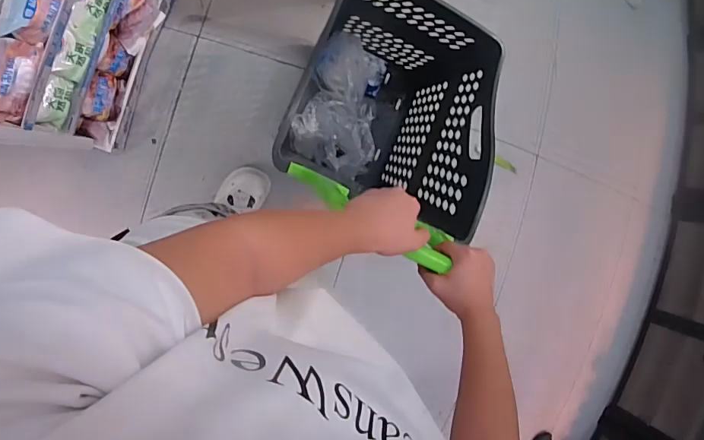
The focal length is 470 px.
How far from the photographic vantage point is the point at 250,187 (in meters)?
1.241

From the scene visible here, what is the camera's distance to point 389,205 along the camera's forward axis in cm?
51.7

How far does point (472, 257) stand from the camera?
55.8 centimetres

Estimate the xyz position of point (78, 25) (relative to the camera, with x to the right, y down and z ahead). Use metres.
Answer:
(-0.545, -0.390, 0.768)

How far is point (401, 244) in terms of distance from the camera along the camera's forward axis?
51.2 cm

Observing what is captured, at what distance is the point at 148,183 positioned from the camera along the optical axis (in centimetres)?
123.2

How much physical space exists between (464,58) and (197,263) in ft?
3.069

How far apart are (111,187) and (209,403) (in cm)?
120.4

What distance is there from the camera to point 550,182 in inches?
63.10

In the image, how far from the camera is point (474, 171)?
88.9 cm

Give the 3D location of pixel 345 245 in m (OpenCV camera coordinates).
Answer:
(-0.005, 0.024, 0.440)

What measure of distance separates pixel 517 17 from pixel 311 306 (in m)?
1.514

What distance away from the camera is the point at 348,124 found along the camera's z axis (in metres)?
1.011

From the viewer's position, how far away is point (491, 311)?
0.527 m

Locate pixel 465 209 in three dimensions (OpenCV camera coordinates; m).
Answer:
(0.216, -0.016, 0.871)
